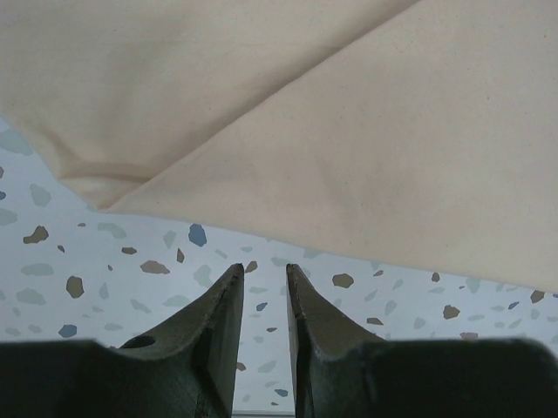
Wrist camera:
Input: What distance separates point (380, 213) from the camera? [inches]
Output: 9.9 in.
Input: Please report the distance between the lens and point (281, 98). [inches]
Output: 8.2 in.
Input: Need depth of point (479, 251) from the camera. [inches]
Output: 11.0 in.
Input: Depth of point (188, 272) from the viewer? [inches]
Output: 10.0 in.
